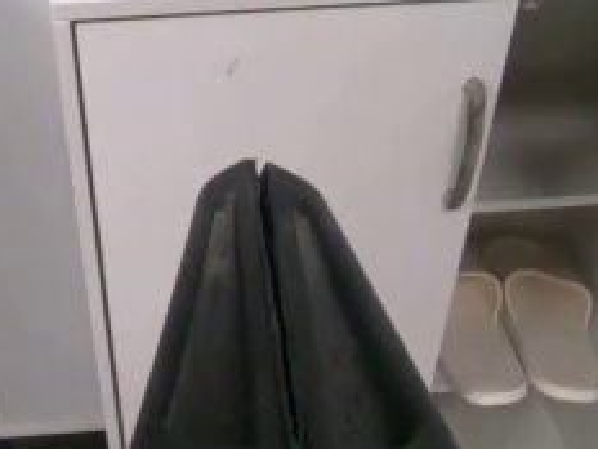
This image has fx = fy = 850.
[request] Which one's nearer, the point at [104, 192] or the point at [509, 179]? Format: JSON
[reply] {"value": "point at [104, 192]"}
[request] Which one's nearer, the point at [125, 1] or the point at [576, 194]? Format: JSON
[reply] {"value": "point at [125, 1]"}
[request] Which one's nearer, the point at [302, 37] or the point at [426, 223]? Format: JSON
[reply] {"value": "point at [302, 37]"}
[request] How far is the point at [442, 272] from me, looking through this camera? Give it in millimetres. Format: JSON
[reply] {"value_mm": 704}
